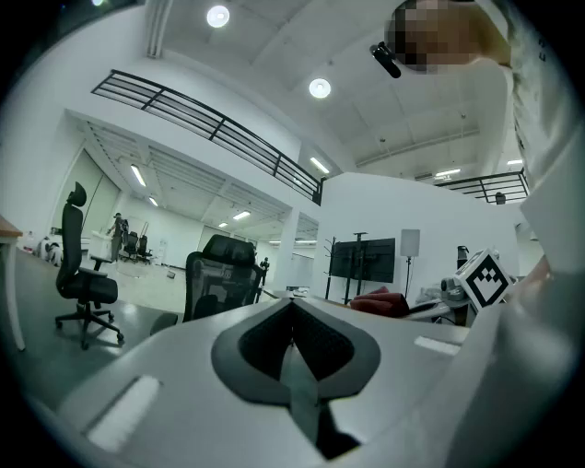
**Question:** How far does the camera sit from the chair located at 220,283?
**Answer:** 2.7 feet or so.

